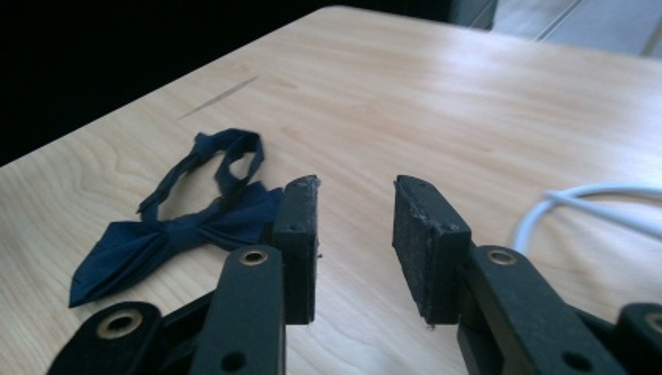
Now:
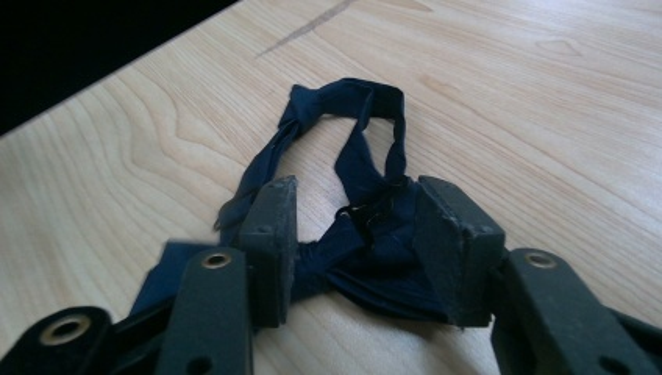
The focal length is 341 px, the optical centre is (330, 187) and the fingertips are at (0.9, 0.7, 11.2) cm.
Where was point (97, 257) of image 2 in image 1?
[54, 246]
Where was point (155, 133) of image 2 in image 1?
[100, 170]
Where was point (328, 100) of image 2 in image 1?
[220, 142]
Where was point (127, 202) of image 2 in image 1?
[76, 212]
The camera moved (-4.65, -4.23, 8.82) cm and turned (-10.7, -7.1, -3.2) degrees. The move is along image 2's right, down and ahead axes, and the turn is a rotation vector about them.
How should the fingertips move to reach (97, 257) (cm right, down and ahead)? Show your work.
Same point in image 1: (54, 246)
Lens distortion: small
Without the rotation = (54, 246) rotated by (10.7, 7.1, 3.2) degrees = (119, 167)
Shift in y = 167 - 257 = -90 px
Pixels from centre = 167 - 187 = -20 px
Depth = (focal length * move down - pixels from centre * move ahead) / shift = (341 * (-4.23) - (-20) * 8.82) / (-90) = (-1442.43 - (-176.4)) / (-90) = -1266.03 / (-90) = 14.1 cm
Right of the camera = (x - centre x) * depth / focal length = (97 - 330) * 14.1 / 341 = -9.6 cm
Down from the camera = (y - centre y) * depth / focal length = (257 - 187) * 14.1 / 341 = 2.9 cm
From the fingertips = (right, down, depth) - fingertips = (-9.6, 2.9, 14.1) - (0.9, 0.7, 11.2) = (-10.5, 2.2, 2.9) cm
Between the fingers? no
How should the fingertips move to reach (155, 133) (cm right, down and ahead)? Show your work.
Same point in image 1: (100, 170)
Lens distortion: small
Without the rotation = (100, 170) rotated by (10.7, 7.1, 3.2) degrees = (154, 97)
Shift in y = 97 - 133 = -36 px
Pixels from centre = 97 - 187 = -90 px
Depth = (focal length * move down - pixels from centre * move ahead) / shift = (341 * (-4.23) - (-90) * 8.82) / (-36) = (-1442.43 - (-793.8)) / (-36) = -648.63 / (-36) = 18.0 cm
Right of the camera = (x - centre x) * depth / focal length = (155 - 330) * 18.0 / 341 = -9.2 cm
Down from the camera = (y - centre y) * depth / focal length = (133 - 187) * 18.0 / 341 = -2.9 cm
From the fingertips = (right, down, depth) - fingertips = (-9.2, -2.9, 18.0) - (0.9, 0.7, 11.2) = (-10.1, -3.6, 6.8) cm
Between the fingers? no
